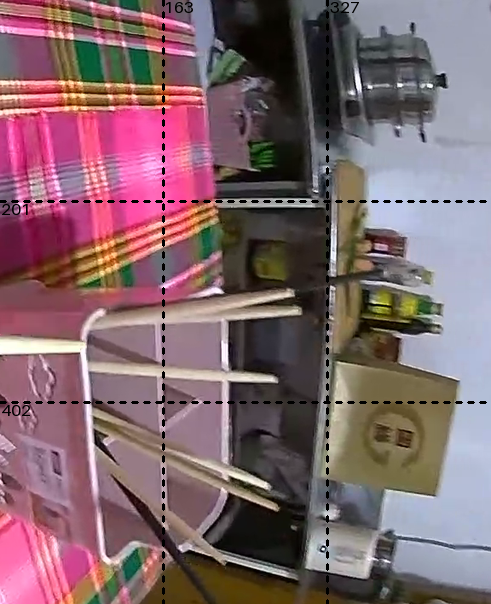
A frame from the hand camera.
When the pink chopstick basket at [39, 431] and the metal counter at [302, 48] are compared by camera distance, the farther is the metal counter.
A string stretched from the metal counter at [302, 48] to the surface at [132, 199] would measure 0.8 meters.
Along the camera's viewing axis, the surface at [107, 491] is 0.3 meters out.
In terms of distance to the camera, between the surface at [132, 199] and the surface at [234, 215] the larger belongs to the surface at [234, 215].
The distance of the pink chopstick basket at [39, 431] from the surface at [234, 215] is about 1.4 meters.
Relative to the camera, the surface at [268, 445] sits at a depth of 1.6 meters.
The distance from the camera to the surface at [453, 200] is 1.5 meters.
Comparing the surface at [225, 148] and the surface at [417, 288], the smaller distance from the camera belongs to the surface at [225, 148].
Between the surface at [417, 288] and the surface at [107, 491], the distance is 1.4 meters.
